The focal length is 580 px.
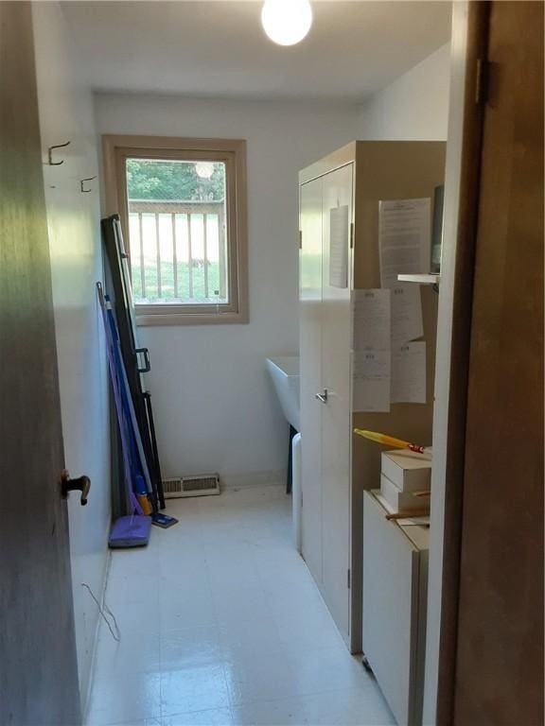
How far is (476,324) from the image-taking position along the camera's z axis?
1.10 m

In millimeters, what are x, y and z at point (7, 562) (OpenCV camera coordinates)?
(-413, 312, 898)

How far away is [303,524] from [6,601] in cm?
213

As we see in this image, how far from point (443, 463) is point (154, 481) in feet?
8.23

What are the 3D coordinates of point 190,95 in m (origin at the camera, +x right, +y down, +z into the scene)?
(-0.47, -1.52, 3.28)

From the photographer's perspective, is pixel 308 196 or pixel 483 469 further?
pixel 308 196

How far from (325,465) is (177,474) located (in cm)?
156

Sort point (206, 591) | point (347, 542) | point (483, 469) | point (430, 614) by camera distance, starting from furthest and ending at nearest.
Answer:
point (206, 591)
point (347, 542)
point (430, 614)
point (483, 469)

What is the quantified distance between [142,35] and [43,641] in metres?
2.26

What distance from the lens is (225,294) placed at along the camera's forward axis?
3.66m

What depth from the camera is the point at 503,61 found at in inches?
38.8

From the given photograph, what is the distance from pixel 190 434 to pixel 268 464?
0.56 m

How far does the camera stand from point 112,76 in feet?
9.48

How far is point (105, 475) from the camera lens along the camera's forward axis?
117 inches

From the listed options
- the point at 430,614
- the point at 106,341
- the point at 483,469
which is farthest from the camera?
the point at 106,341

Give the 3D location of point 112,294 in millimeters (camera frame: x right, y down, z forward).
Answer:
(-919, -393, 3303)

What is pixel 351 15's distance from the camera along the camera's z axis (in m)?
2.18

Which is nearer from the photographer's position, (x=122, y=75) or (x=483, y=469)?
(x=483, y=469)

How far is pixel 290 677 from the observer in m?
2.09

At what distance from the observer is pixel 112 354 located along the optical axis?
318cm

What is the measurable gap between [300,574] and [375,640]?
0.83m

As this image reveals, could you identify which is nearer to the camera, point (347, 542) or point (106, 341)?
point (347, 542)

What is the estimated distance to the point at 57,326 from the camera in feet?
5.57
